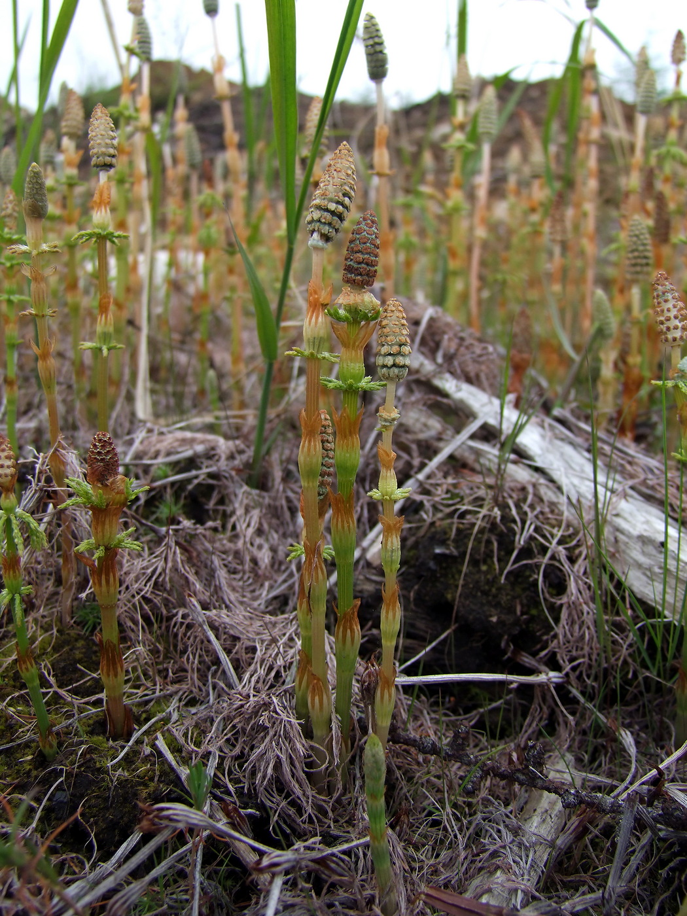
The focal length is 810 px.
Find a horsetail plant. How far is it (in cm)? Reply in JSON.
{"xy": [313, 453], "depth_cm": 19.7}
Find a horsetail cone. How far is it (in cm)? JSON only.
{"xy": [332, 198], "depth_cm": 18.3}
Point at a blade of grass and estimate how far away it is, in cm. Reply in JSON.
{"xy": [572, 103], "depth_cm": 44.7}
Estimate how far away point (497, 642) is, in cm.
28.3
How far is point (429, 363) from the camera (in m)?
0.37
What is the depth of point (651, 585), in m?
0.27
